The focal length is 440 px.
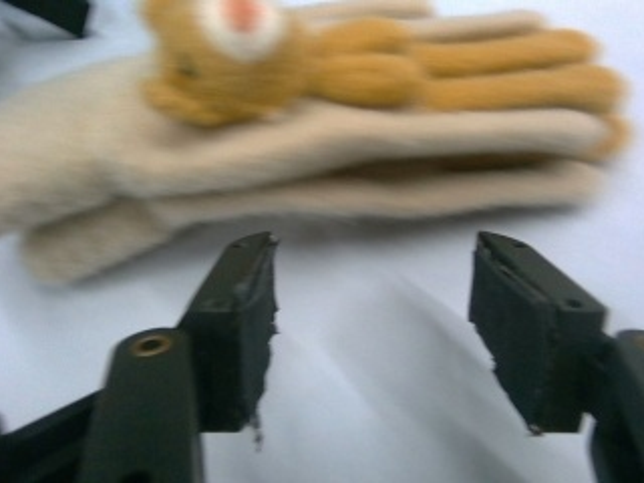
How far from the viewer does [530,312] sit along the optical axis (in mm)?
70

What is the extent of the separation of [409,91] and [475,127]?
2.1cm

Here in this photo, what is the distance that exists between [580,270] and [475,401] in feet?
0.17

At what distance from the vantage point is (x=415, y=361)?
0.12 m

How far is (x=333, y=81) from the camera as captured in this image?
11.4 centimetres

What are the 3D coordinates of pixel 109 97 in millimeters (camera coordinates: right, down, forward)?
(-58, -39, 120)

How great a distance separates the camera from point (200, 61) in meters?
0.10

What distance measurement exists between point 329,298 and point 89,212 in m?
0.08

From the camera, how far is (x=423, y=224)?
14.1cm

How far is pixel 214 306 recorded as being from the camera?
0.228 feet

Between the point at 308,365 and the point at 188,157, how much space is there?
64 mm

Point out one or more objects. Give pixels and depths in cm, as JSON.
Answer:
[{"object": "glove", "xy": [312, 149], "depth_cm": 11.0}]

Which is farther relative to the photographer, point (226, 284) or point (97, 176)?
point (97, 176)

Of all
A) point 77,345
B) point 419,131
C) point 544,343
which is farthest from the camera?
point 77,345

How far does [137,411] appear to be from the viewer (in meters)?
0.05

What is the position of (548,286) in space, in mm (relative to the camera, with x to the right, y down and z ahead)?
(38, 8, 71)

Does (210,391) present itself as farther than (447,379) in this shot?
No

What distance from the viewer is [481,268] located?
0.09 metres
